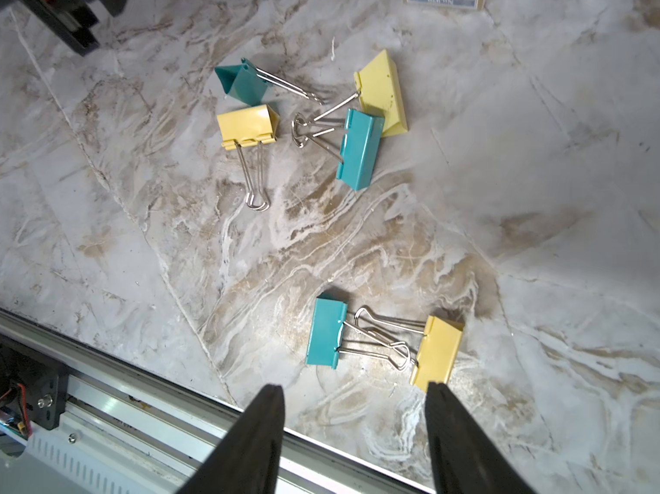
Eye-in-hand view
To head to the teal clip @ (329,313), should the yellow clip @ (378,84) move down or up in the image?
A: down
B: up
A
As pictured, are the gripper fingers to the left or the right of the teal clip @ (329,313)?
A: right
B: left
A
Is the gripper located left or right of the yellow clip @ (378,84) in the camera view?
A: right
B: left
B
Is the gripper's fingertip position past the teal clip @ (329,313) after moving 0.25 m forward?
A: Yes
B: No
A
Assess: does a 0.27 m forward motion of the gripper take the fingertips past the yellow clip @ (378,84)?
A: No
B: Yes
B
